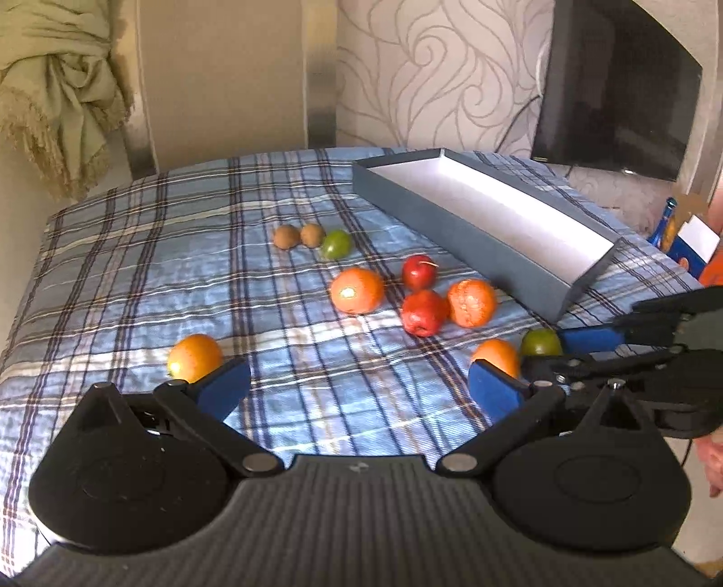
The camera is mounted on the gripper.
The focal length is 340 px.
distance from camera to the surface at (215, 196) (mm)? Number only.
Answer: 402
Checking: how far is the surface at (284, 238) from my camera right now (mm)? Number only.
Answer: 316
Q: distance between the surface at (284, 238) and the surface at (461, 305) (mm)? Number only.
Answer: 176
Please report the distance between the lens and the surface at (469, 202). Use mm. Number only.
Answer: 416
